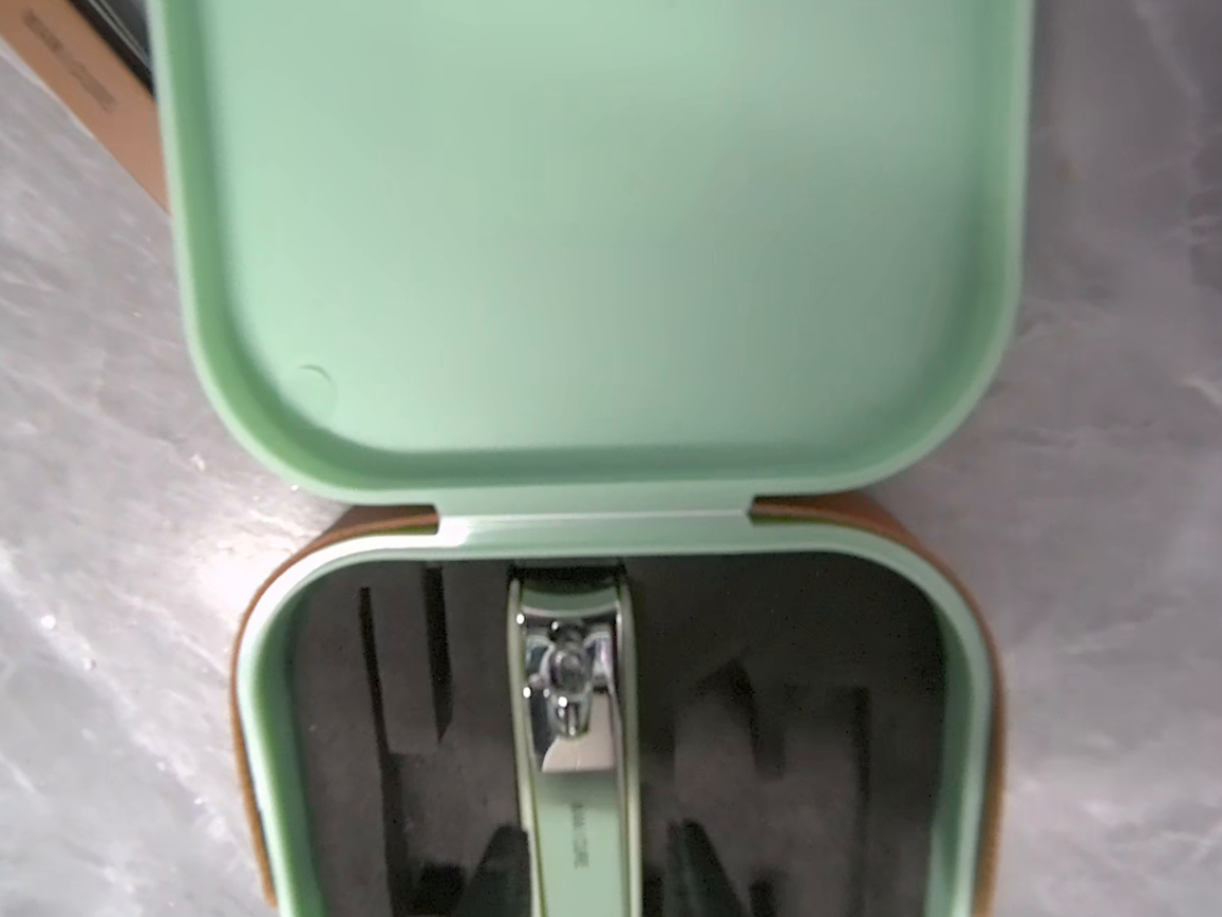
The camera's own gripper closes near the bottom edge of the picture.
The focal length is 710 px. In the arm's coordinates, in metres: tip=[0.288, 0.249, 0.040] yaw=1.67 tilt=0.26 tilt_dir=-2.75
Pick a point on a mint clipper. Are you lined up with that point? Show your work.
Mint clipper: at (572, 723)
Where the gripper would land: (572, 792)
Error right in the picture ≈ 0.000 m
Error up in the picture ≈ 0.011 m
Picture right, in the arm's axes = (cos(yaw), sin(yaw)) = (cos(1.67), sin(1.67)) = (-0.099, 0.995)
Picture up, in the arm's axes = (-sin(yaw), cos(yaw)) = (-0.995, -0.099)
Move = error right * picture right + error up * picture up = 0.000 * (-0.099, 0.995) + 0.011 * (-0.995, -0.099) = (-0.011, -0.001) m
New position = tip + move = (0.288, 0.249) + (-0.011, -0.001) = (0.277, 0.248) m
Length of the move = sqrt((-0.011)^2 + (-0.001)^2) = 0.011 m
Lined up (within 0.02 m)? 0.011 < 0.02, so yes
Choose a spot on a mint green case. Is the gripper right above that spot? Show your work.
Mint green case: at (586, 173)
Where the gripper would land: (572, 792)
Error right in the picture ≈ 0.000 m
Error up in the picture ≈ 0.084 m
Picture right, in the arm's axes = (cos(yaw), sin(yaw)) = (cos(1.67), sin(1.67)) = (-0.099, 0.995)
Picture up, in the arm's axes = (-sin(yaw), cos(yaw)) = (-0.995, -0.099)
Move = error right * picture right + error up * picture up = 0.000 * (-0.099, 0.995) + 0.084 * (-0.995, -0.099) = (-0.084, -0.008) m
New position = tip + move = (0.288, 0.249) + (-0.084, -0.008) = (0.204, 0.241) m
Length of the move = sqrt((-0.084)^2 + (-0.008)^2) = 0.084 m
Lined up (within 0.02 m)? 0.084 >= 0.02, so no
